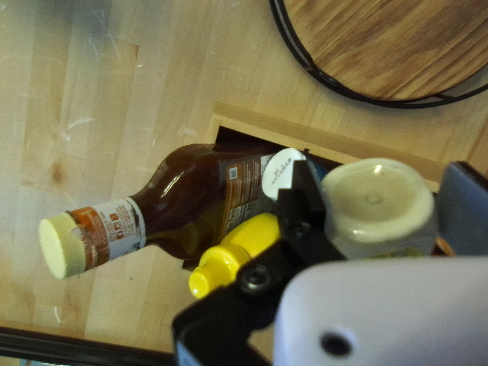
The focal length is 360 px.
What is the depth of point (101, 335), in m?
0.411
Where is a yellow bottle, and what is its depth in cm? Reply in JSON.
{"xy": [254, 235], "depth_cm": 26.4}
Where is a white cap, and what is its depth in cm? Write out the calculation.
Position in the image: (279, 170)
Opposite edges: (268, 196), (292, 148)
Size in pixels = √((292 - 268)² + (196 - 148)²) = 54 px
True size ≈ 4.0 cm
Distance = focal length × true size / size in pixels = 360 × 4.0 / 54 = 26.7 cm
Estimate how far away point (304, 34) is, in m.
0.290
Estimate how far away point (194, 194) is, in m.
0.236
